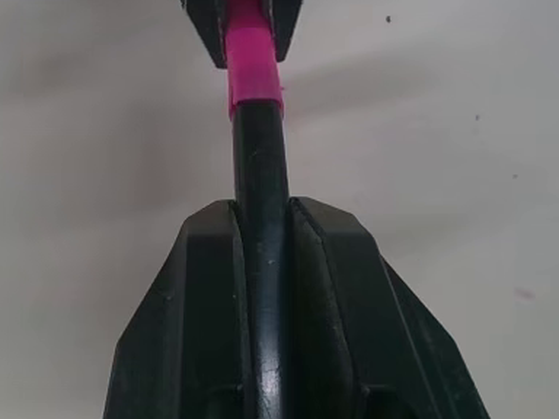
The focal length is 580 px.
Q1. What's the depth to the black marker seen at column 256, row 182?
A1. 9.2 centimeters.

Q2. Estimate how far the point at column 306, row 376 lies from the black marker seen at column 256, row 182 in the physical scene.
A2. 3.1 centimeters.

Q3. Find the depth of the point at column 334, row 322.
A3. 6.7 centimeters.

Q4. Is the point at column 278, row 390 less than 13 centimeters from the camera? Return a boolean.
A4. True

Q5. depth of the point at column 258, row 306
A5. 8.0 centimeters.

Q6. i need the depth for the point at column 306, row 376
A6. 7.5 centimeters.

